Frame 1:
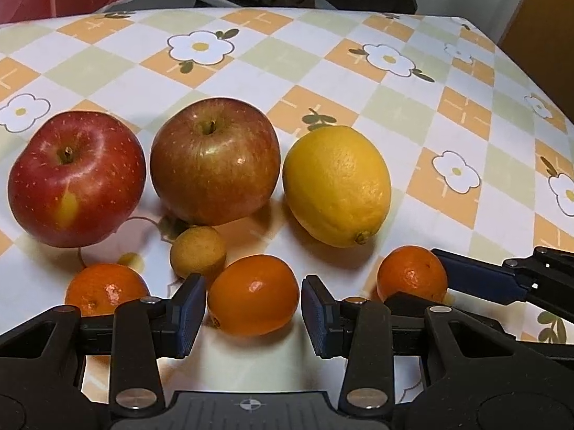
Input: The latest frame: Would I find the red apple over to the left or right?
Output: Left
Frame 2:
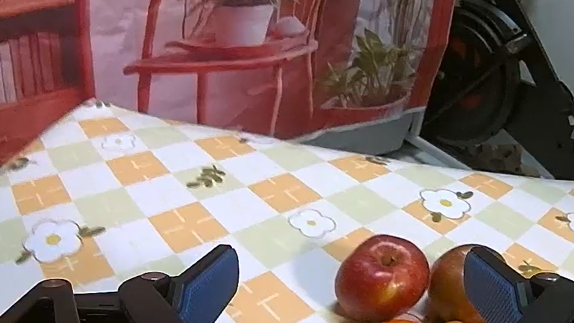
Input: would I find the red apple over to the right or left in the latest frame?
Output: Right
